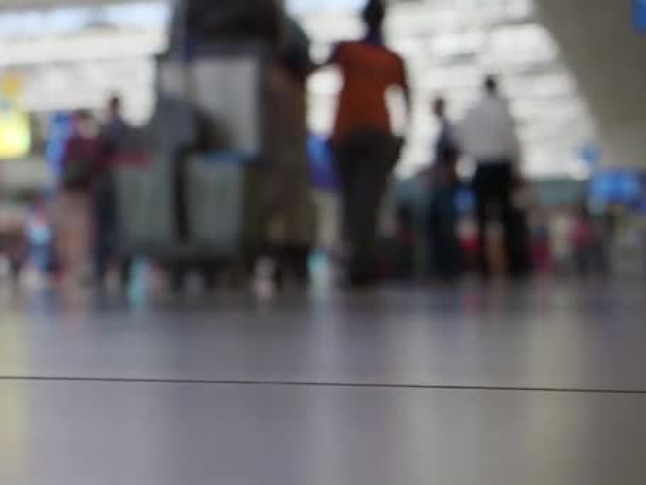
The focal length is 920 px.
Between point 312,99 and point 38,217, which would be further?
point 312,99

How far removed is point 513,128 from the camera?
7.47 m

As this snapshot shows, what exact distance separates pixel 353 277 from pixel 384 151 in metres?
0.78

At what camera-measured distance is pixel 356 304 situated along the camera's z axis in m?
3.71

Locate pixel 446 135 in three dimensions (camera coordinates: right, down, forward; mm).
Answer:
(1042, -900, 7818)

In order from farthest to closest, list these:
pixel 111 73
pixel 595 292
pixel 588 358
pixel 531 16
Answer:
pixel 111 73, pixel 531 16, pixel 595 292, pixel 588 358

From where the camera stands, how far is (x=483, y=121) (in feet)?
24.1

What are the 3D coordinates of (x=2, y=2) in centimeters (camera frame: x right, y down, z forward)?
(-575, -431, 1631)

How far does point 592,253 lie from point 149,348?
14983mm

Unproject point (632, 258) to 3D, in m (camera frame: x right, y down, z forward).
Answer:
(5.82, 0.31, 17.64)

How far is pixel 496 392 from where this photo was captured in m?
1.17

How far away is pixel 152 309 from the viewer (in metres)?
3.39

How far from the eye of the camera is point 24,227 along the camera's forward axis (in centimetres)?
2113

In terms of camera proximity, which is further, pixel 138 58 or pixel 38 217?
pixel 138 58

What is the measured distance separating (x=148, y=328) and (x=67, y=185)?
524cm

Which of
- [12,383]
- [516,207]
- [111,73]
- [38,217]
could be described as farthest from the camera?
[111,73]

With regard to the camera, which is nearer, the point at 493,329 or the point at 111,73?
the point at 493,329

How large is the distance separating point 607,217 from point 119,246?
13.3 meters

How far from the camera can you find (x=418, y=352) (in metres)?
1.72

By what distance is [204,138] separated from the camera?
5.83 metres

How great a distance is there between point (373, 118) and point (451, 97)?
2209cm

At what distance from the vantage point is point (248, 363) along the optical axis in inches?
60.7

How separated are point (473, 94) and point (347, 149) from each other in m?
21.7
